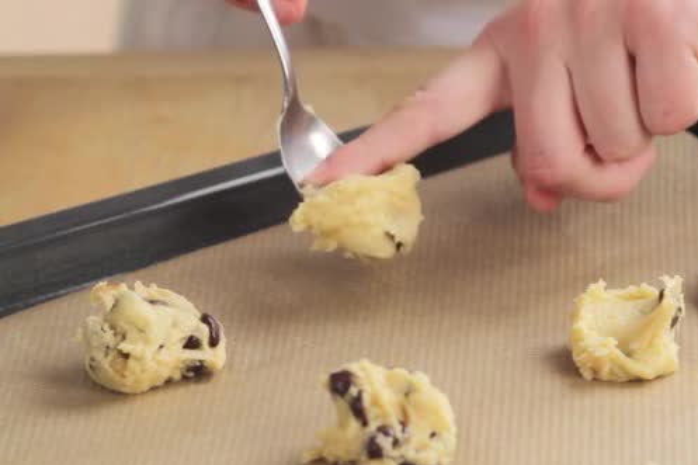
How long is the cookie dough on spoon physically? Answer in inches. Digits only. 1.6
To pick up the cookie dough ball seen at (148, 339), how wide is it across? Answer in inches. Digits only. 1.7
